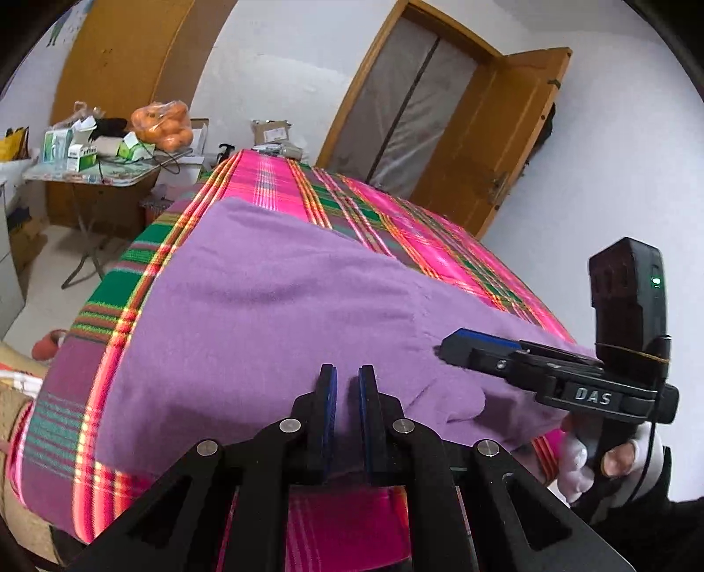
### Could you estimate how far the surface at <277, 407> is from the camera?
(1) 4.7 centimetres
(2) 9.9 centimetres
(2) 9.9 centimetres

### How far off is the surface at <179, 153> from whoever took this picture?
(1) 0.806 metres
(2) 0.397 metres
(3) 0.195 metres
(1) 0.806 metres

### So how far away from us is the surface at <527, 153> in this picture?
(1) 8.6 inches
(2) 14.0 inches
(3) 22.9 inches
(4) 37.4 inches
(4) 37.4 inches

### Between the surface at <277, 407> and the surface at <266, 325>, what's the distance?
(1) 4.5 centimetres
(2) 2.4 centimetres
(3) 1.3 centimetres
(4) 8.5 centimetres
(1) 4.5 centimetres

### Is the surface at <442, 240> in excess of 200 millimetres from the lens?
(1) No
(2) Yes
(2) Yes

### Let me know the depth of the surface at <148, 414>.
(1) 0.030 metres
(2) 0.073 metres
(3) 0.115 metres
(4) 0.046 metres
(2) 0.073 metres

